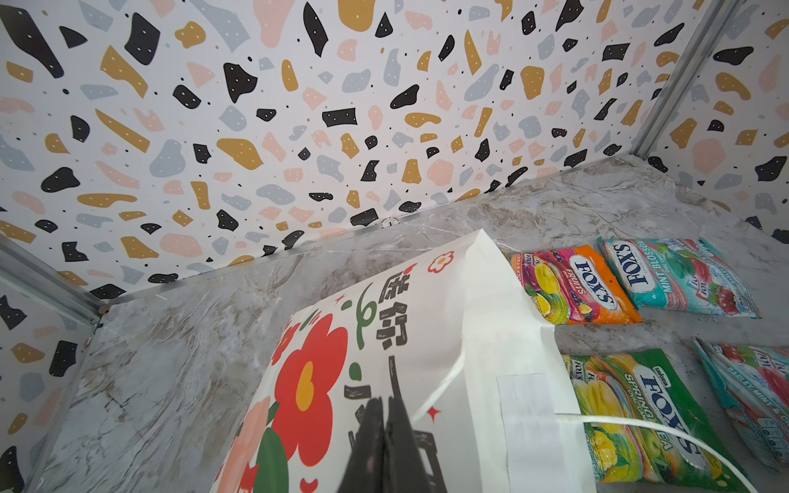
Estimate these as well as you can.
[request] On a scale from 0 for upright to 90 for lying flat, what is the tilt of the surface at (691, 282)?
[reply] 77 deg
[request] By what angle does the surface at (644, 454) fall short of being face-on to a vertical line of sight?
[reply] 15 deg
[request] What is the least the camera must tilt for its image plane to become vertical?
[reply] 46 deg
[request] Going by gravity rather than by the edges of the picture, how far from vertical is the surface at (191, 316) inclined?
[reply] 90 deg
